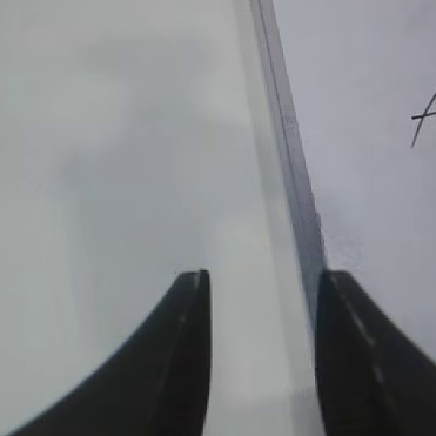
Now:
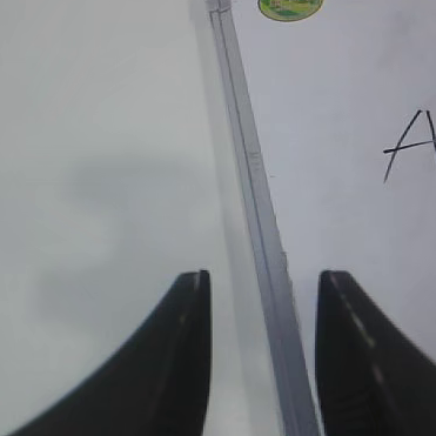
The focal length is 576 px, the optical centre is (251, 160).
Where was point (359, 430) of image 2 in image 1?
on the gripper
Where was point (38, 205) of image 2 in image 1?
[91, 162]
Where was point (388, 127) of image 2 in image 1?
[415, 91]
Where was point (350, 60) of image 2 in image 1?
[382, 21]
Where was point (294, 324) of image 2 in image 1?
hidden
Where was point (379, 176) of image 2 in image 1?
[405, 143]
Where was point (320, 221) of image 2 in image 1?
[350, 184]
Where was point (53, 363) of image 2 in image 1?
[117, 307]
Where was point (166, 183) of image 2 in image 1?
[207, 145]
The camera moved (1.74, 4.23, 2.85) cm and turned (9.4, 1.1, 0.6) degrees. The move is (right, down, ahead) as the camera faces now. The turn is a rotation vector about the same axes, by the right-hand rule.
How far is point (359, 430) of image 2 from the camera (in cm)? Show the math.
Same point in image 1: it moves with the camera, so can't triangulate
Depth by eye ≈ 8.0 cm
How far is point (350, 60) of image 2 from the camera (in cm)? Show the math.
Same point in image 1: (382, 21)
Lens distortion: small
Corrected for the turn = (382, 21) rotated by (-9.4, -1.1, -0.6) degrees = (366, 117)
Disparity in y = 117 − 60 = 57 px
Pixels from centre = 117 − 160 = -43 px
Depth = (focal length × move down − pixels from centre × move ahead) ÷ disparity = (576 × 4.23 − (-43) × 2.85) ÷ 57 = (2436.48 − (-122.55)) ÷ 57 = 2559.03 ÷ 57 = 44.9 cm
